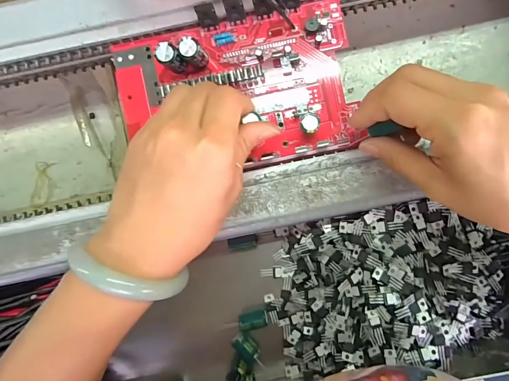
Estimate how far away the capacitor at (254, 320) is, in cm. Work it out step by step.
Edge pixels: (238, 323), (266, 316)
True size ≈ 2.8 cm
Size in pixels = √((266 - 238)² + (323 - 316)²) = 29 px
Focal length ≈ 340 px
Distance = focal length · true size / size in pixels = 340 · 2.8 / 29 = 32.8 cm
